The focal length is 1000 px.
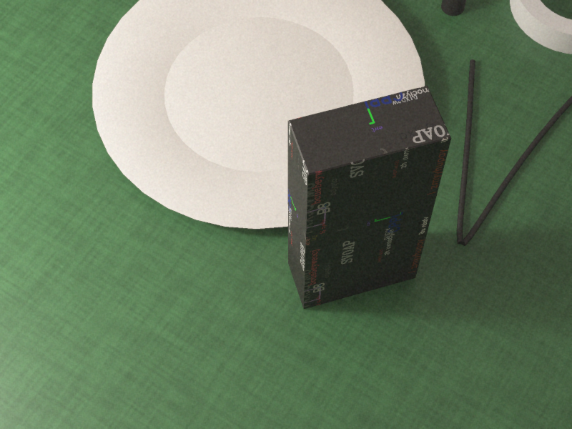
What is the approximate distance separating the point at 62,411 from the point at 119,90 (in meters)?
0.264

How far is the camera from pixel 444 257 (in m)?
0.752

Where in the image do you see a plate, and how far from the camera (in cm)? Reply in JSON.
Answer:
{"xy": [237, 94], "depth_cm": 82.0}

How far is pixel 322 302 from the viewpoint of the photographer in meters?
0.730

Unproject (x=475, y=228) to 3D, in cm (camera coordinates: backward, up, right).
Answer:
(-75.8, -1.1, 14.3)

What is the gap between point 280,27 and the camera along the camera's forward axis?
853mm

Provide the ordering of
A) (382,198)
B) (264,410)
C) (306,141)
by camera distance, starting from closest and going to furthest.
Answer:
(306,141), (382,198), (264,410)

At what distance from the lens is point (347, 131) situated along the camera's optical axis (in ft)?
1.903

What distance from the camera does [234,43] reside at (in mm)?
845

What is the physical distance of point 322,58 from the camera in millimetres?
837

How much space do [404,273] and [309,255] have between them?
10.2cm

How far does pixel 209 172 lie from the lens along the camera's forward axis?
30.69 inches

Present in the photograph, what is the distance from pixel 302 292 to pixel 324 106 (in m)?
0.177

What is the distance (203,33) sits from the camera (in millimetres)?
850

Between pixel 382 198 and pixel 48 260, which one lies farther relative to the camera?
pixel 48 260

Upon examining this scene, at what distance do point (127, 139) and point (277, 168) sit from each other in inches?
4.70

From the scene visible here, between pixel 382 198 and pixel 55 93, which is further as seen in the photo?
pixel 55 93

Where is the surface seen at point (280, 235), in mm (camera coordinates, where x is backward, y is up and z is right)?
(-761, -16, -4)
